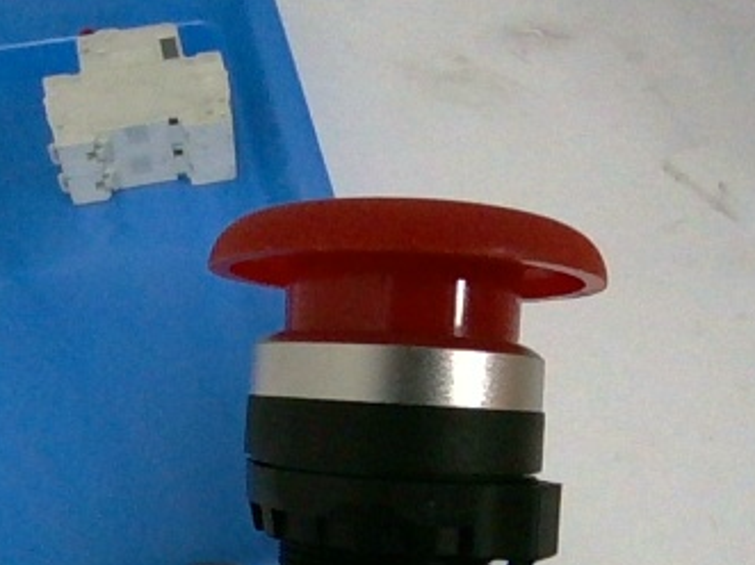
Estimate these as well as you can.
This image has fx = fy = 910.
Query: Hey, how wide's the white terminal block near column 142, row 119? Use m. Return JSON.
Result: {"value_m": 0.073}
